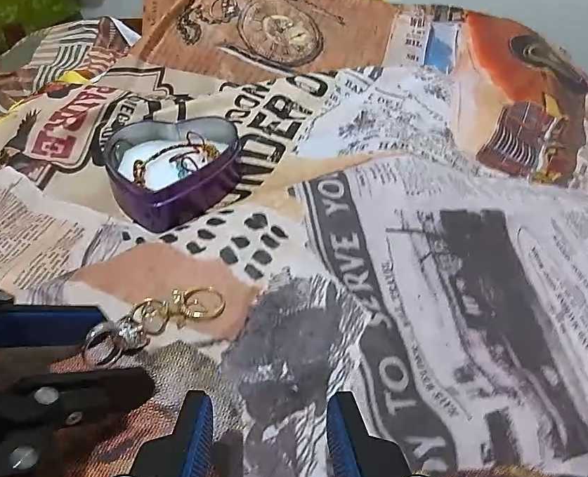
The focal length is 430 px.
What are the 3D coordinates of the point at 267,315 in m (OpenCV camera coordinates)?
(-0.012, 0.034, 0.189)

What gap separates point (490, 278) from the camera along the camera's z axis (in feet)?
0.788

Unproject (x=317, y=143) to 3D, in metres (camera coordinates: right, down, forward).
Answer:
(0.020, -0.078, 0.351)

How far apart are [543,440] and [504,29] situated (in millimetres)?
709

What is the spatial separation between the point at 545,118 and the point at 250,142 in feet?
1.316

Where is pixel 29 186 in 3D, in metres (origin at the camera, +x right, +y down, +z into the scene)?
(-0.212, -0.049, 0.304)

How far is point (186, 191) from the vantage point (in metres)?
0.276

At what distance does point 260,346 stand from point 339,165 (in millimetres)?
166

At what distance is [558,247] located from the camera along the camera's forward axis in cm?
27.1

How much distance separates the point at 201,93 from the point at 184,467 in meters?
0.515

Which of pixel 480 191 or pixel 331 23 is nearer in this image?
pixel 480 191

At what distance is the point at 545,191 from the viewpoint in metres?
0.319

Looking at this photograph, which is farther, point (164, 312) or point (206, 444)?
point (164, 312)

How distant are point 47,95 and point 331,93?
29.4 cm

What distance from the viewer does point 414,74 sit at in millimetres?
452

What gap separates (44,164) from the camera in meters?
0.322

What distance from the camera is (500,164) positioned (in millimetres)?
385

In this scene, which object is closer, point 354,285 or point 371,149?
point 354,285

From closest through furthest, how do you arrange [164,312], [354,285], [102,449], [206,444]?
[206,444] < [102,449] < [164,312] < [354,285]

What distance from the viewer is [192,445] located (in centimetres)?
8.8

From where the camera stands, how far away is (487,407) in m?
0.162

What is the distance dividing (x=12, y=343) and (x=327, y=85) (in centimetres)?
36.5

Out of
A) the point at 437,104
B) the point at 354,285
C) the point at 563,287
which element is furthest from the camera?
the point at 437,104
